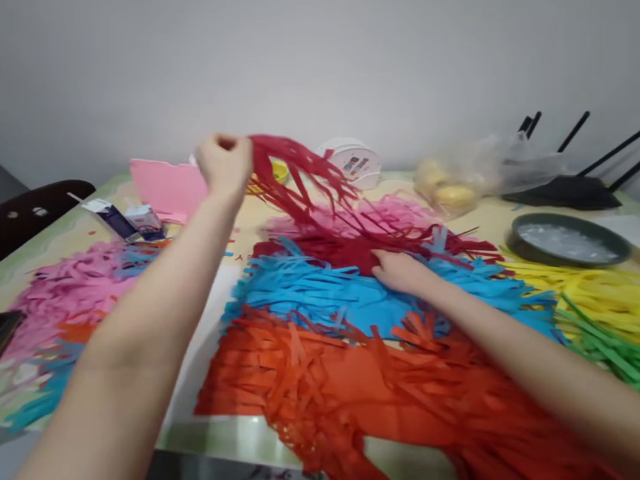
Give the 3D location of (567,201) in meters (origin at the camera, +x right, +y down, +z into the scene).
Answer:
(0.596, -0.128, 0.747)

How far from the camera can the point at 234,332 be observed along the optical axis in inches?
16.33

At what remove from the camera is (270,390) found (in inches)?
14.09

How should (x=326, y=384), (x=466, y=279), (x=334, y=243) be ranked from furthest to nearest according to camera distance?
(x=334, y=243) → (x=466, y=279) → (x=326, y=384)

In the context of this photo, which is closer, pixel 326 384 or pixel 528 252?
pixel 326 384

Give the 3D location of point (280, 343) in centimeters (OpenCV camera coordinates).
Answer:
(-5.8, 19.5, 40.2)

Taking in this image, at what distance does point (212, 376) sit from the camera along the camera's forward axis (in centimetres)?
37.9

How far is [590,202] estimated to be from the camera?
2.456ft

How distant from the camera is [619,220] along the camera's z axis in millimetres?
723

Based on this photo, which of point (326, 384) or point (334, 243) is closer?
point (326, 384)

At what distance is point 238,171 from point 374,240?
0.332m

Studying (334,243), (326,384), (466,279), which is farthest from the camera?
(334,243)

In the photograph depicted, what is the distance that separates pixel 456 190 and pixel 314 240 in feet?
1.161

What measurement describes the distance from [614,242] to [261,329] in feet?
2.119

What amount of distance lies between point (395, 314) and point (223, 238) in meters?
0.322

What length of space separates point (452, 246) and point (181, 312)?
1.641 ft

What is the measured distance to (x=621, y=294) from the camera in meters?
0.476

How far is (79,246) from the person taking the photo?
58.8cm

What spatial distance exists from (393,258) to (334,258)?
119 mm

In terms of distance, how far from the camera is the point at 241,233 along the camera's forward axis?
63.1 cm

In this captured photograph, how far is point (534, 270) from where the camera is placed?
1.774 feet

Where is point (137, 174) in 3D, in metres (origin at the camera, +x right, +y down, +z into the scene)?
(-0.428, -0.204, 0.579)

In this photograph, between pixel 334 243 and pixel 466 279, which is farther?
pixel 334 243
